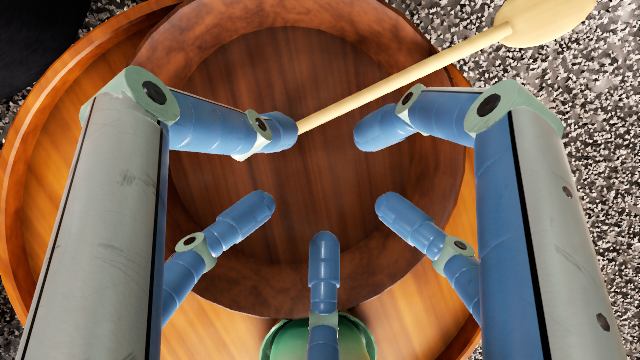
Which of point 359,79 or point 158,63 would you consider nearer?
point 158,63

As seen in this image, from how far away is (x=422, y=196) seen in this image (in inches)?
12.87

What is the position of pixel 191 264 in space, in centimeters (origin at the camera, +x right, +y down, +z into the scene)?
(-4.8, 3.2, 14.3)

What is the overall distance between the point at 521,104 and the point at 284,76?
25.4 centimetres

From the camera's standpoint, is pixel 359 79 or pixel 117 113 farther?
pixel 359 79

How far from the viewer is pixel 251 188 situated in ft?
1.099

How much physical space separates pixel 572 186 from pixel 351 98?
0.230 metres

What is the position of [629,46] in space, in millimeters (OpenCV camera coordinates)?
(508, -219, 623)

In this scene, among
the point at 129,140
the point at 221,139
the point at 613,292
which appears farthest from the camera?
the point at 613,292

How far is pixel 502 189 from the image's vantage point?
60 mm

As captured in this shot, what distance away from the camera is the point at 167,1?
27.2 cm

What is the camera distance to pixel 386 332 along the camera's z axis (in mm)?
401

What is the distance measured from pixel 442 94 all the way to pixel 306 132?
0.738 ft

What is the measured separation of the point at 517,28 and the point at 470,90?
188 mm

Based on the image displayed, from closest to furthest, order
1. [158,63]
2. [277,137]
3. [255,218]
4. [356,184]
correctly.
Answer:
1. [277,137]
2. [255,218]
3. [158,63]
4. [356,184]

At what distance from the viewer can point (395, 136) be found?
0.452 feet

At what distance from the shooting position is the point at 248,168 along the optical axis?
32.9 centimetres

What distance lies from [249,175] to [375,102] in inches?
4.92

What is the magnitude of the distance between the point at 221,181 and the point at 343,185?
0.352 feet

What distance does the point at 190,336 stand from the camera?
386 mm

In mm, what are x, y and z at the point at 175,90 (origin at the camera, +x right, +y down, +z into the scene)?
(-34, -21, 89)

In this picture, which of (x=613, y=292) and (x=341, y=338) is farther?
(x=613, y=292)

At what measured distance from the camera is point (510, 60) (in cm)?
61.6
